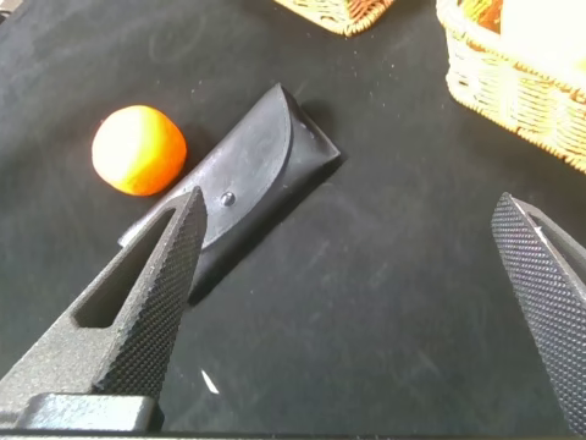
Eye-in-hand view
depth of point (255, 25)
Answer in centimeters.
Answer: Somewhere near 38.9 centimeters.
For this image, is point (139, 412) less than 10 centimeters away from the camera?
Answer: Yes.
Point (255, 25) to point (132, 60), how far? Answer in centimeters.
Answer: It's about 16.0 centimeters.
